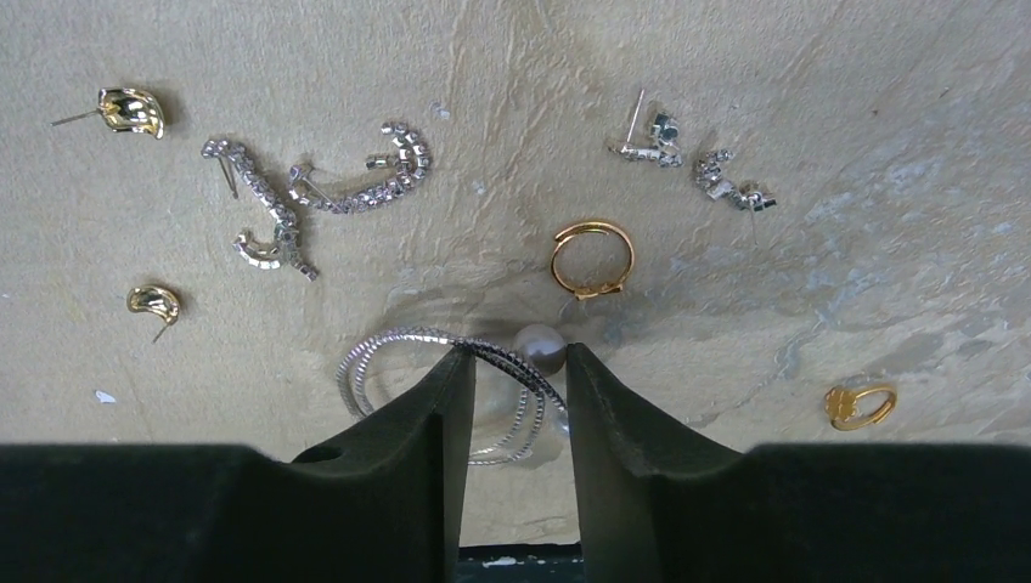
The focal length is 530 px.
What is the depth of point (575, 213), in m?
0.129
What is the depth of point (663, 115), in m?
0.112
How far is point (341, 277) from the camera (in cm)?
13.9
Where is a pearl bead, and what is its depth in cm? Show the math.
Location: (539, 343)
Edge pixels: (529, 361), (556, 331)
Apparent size = √((556 - 529)² + (361 - 331)²) = 40 px
Real size ≈ 1.1 cm
Depth = focal length × real size / apparent size = 530 × 1.1 / 40 = 14.6 cm
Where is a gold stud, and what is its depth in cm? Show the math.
Location: (152, 300)
Edge pixels: (140, 286), (169, 325)
Apparent size = √((169 - 140)² + (325 - 286)²) = 49 px
Real size ≈ 1.2 cm
Depth = focal length × real size / apparent size = 530 × 1.2 / 49 = 13.0 cm
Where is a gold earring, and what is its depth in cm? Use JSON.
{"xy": [127, 106], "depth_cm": 11.1}
